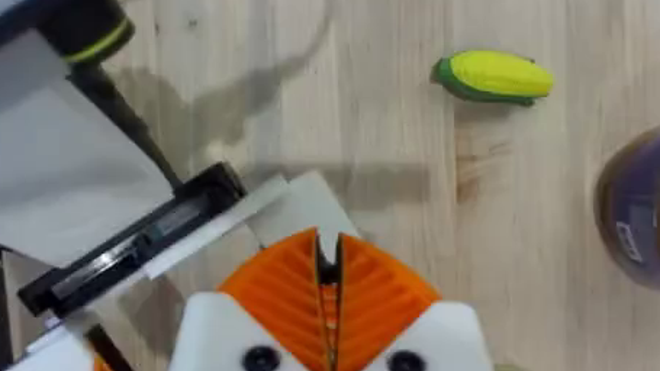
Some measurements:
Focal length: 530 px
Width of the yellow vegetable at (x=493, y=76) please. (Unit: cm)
I'd say 3.7 cm.
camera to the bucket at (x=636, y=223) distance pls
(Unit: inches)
Approximately 14.8 in.
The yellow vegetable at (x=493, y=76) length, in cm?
About 9.0 cm, I think.
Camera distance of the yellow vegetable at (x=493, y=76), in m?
It's roughly 0.392 m from the lens.
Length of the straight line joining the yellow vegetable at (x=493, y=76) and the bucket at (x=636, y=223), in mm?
They're about 147 mm apart.
